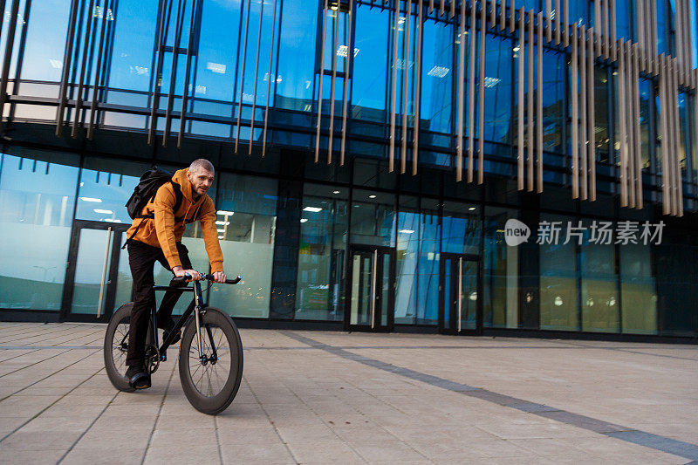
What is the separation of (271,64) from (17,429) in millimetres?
10410

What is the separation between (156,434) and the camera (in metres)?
2.87

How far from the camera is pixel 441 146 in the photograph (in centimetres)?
1253

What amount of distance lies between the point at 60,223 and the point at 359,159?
289 inches

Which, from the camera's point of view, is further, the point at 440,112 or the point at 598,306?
the point at 598,306

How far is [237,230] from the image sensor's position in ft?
42.2

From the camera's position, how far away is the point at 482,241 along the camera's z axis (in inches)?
592

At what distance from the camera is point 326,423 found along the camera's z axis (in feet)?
11.0

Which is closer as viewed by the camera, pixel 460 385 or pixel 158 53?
pixel 460 385

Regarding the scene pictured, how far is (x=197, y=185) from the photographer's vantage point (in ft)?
12.2

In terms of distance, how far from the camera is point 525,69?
47.3ft

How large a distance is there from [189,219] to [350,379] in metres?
2.61

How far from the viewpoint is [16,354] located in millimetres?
5867

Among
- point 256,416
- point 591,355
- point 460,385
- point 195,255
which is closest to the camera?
point 256,416

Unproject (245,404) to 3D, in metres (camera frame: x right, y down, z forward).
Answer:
(-0.79, 1.31, 3.78)

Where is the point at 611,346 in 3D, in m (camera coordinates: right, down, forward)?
(7.00, 3.05, 13.18)

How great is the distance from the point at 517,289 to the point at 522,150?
4807mm

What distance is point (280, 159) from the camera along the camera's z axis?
12.4m

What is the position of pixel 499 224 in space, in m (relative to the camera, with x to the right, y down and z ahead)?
(4.66, -0.24, 15.30)

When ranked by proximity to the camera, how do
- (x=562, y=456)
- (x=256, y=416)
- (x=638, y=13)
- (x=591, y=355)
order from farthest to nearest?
(x=638, y=13)
(x=591, y=355)
(x=256, y=416)
(x=562, y=456)

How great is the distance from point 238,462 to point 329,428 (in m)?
0.88

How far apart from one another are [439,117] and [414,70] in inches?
56.0

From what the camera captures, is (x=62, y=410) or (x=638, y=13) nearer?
(x=62, y=410)
